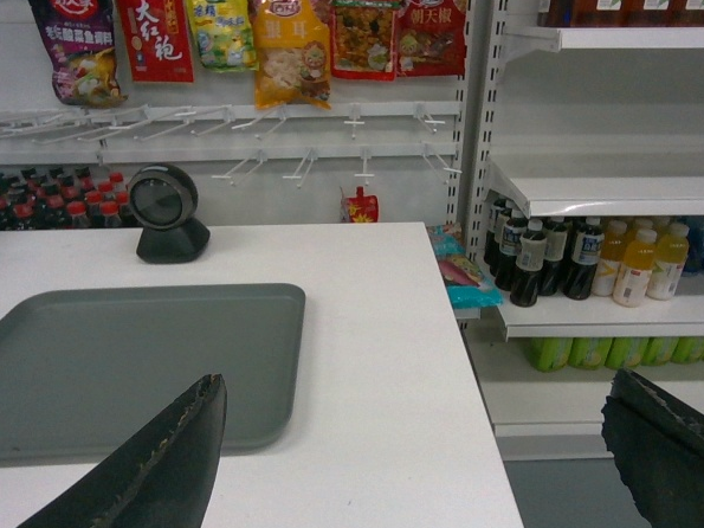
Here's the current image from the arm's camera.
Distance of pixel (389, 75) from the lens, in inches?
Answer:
42.3 in
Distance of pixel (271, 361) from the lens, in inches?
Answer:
19.2 in
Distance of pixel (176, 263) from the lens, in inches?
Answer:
27.1 in
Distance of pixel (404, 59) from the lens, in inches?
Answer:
41.7 in
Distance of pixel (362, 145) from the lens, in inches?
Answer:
46.2 in
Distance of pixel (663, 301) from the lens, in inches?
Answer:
43.0 in
